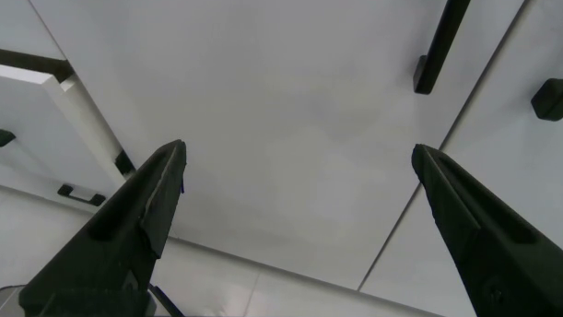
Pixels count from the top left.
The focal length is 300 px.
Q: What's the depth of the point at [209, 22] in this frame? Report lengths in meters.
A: 0.258 meters.
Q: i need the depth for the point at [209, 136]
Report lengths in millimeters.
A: 385 millimeters.
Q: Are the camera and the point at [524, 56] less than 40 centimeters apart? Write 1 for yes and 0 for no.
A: 1
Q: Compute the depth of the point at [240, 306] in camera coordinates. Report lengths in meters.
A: 0.623 meters.
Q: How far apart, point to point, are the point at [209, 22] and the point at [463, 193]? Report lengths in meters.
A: 0.240 meters.
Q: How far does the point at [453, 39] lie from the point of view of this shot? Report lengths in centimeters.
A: 21.6 centimeters.
